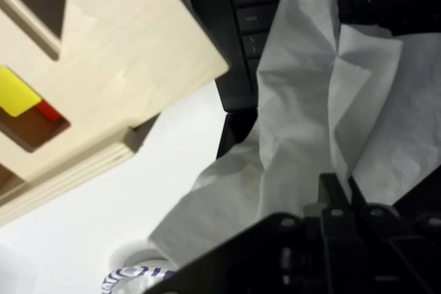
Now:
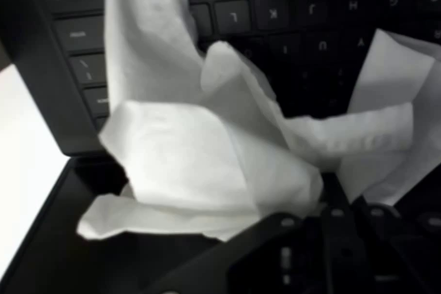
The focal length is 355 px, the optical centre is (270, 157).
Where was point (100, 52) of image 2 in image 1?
[264, 33]
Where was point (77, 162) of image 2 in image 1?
[231, 117]
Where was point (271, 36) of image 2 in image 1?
[395, 12]
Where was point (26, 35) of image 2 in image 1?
[216, 21]
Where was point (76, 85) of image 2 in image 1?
[243, 56]
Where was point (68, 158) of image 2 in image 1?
[226, 113]
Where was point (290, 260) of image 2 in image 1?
on the gripper
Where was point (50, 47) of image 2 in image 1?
[230, 29]
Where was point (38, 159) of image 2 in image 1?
[203, 115]
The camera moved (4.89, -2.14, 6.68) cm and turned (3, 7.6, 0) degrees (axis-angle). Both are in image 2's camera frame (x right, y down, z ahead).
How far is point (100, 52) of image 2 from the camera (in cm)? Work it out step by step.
In image 1: (264, 33)
Lens distortion: small
Without the rotation = (264, 33) rotated by (-3, -7.6, 0) degrees = (217, 52)
Shift in x = 217 − 100 = 117 px
Pixels from centre = 217 − 270 = -53 px
Depth = (focal length × move right − pixels from centre × move ahead) / shift = (355 × 4.89 − (-53) × 6.68) / 117 = (1735.95 − (-354.04)) / 117 = 2089.99 / 117 = 17.9 cm
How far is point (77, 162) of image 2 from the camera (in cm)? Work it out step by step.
In image 1: (231, 117)
Lens distortion: small
Without the rotation = (231, 117) rotated by (-3, -7.6, 0) degrees = (183, 135)
Shift in x = 183 − 77 = 106 px
Pixels from centre = 183 − 270 = -87 px
Depth = (focal length × move right − pixels from centre × move ahead) / shift = (355 × 4.89 − (-87) × 6.68) / 106 = (1735.95 − (-581.16)) / 106 = 2317.11 / 106 = 21.9 cm
